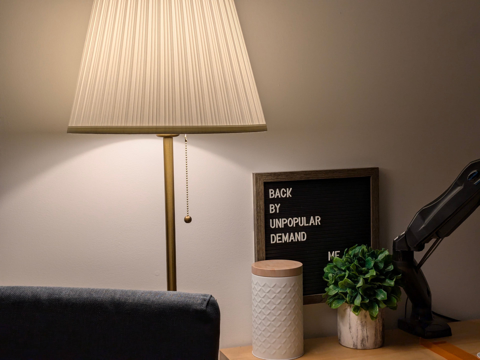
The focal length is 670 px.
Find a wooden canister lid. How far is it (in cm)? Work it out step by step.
Pixel: (277, 268)
Opposite edges: (251, 268), (303, 268)
Size in the image = 303 - 251 = 52 px
Real size ≈ 10.0 cm
Depth = focal length · real size / size in the image = 670 · 10.0 / 52 = 128.8 cm
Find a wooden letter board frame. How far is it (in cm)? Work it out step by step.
Pixel: (310, 176)
Opposite edges: (254, 217), (378, 190)
Size in the image = √((378 - 254)² + (217 - 190)²) = 127 px
Real size ≈ 26.5 cm
Depth = focal length · real size / size in the image = 670 · 26.5 / 127 = 139.8 cm
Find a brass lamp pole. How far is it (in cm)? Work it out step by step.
Pixel: (169, 210)
Opposite edges: (168, 135), (172, 291)
Size in the image = √((172 - 168)² + (291 - 135)²) = 156 px
Real size ≈ 27.0 cm
Depth = focal length · real size / size in the image = 670 · 27.0 / 156 = 116.0 cm
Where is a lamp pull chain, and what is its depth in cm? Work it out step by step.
Pixel: (186, 177)
Opposite edges: (185, 134), (188, 223)
Size in the image = √((188 - 185)² + (223 - 134)²) = 89 px
Real size ≈ 16.5 cm
Depth = focal length · real size / size in the image = 670 · 16.5 / 89 = 124.2 cm
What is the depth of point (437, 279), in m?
1.521
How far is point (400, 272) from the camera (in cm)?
136.8
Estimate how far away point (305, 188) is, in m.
1.419
